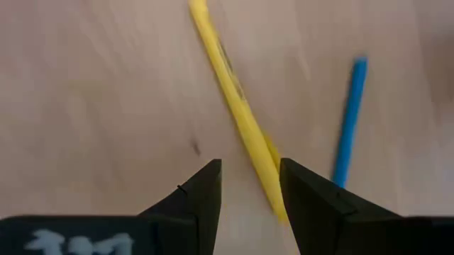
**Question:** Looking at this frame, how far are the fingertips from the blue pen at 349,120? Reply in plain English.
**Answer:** The separation between the fingertips and the blue pen at 349,120 measures 83 mm.

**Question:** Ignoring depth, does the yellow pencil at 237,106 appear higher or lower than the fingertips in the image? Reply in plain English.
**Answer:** The yellow pencil at 237,106 is higher in the image.

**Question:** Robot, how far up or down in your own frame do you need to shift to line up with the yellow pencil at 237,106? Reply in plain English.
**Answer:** Relative to where the jaws point in the wrist view, the yellow pencil at 237,106 is 21 mm up.

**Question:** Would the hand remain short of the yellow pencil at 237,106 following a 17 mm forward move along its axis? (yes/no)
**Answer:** yes

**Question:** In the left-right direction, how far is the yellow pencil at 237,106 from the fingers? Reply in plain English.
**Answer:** With respect to the gripper tips, the lateral displacement of the yellow pencil at 237,106 is 5 mm left.

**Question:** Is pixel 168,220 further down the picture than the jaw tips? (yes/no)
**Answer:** Yes.

